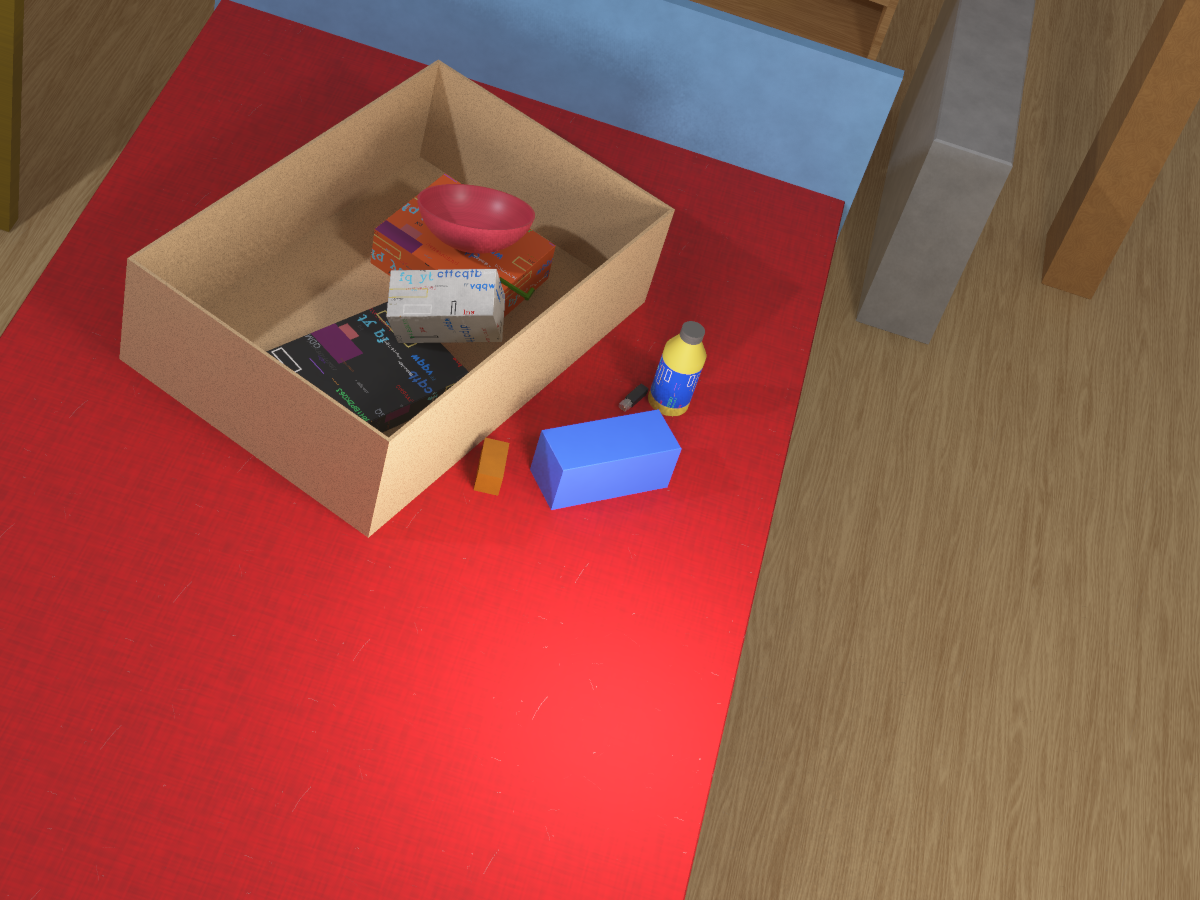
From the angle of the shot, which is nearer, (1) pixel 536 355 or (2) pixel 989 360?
(1) pixel 536 355

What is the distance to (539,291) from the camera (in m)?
2.835

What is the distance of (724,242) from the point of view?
2996 millimetres

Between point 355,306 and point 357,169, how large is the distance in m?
0.213

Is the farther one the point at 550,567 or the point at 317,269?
the point at 317,269

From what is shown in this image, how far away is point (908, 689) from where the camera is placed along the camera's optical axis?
11.588 feet

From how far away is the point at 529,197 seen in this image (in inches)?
113.66

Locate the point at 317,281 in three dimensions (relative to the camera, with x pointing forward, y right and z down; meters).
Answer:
(2.752, -0.372, -0.222)

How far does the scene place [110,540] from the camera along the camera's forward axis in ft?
7.856

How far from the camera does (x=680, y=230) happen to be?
9.817ft

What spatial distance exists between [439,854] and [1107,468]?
7.127 ft

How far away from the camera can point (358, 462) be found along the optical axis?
95.05 inches

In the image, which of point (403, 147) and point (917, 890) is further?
point (917, 890)

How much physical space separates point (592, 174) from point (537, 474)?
45.2 cm

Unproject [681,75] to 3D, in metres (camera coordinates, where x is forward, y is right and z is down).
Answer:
(3.034, 0.118, -0.544)

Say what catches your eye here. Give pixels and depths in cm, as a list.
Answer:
- bottle (678,371): 267.4 cm
- block (491,466): 255.9 cm

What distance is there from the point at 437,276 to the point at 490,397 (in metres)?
0.173

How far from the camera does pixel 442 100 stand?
9.466ft
